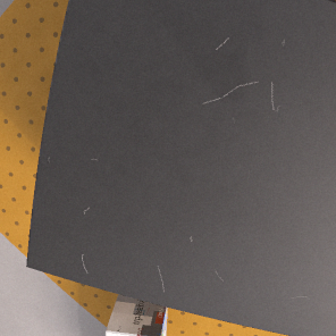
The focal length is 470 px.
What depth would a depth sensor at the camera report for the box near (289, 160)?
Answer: 145 mm.
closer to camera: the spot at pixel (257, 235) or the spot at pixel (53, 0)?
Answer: The spot at pixel (257, 235).
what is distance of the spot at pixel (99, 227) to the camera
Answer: 162 mm.
